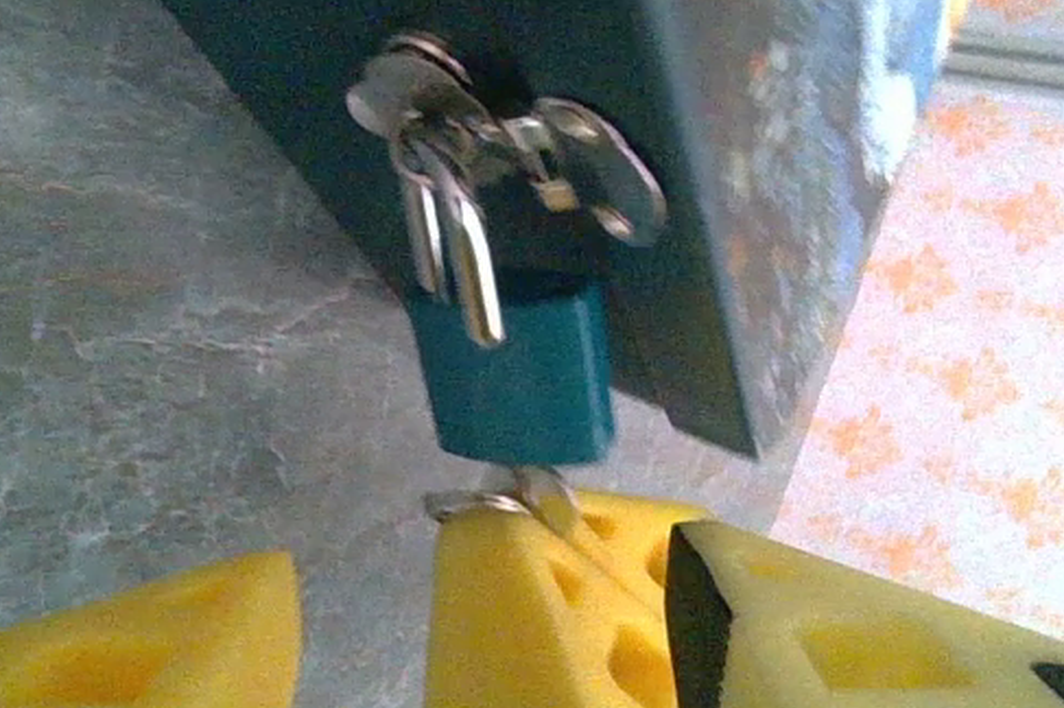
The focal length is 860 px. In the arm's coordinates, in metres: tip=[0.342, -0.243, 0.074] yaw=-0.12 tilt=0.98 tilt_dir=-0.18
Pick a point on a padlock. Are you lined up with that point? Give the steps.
Padlock: pixel (516, 366)
Where the gripper would land if lowered vertically: (128, 382)
Error right in the picture: about 0.023 m
Error up in the picture: about 0.010 m
Picture right, in the arm's axes = (cos(yaw), sin(yaw)) = (cos(-0.12), sin(-0.12)) = (0.993, -0.120)
Picture up, in the arm's axes = (-sin(yaw), cos(yaw)) = (0.120, 0.993)
Move = error right * picture right + error up * picture up = 0.023 * (0.993, -0.120) + 0.010 * (0.120, 0.993) = (0.024, 0.007) m
Goal = tip + move = (0.342, -0.243) + (0.024, 0.007) = (0.366, -0.236) m
Distance to move = sqrt(0.024^2 + 0.007^2) = 0.025 m
Lined up (within 0.02 m)? 0.025 >= 0.02, so no
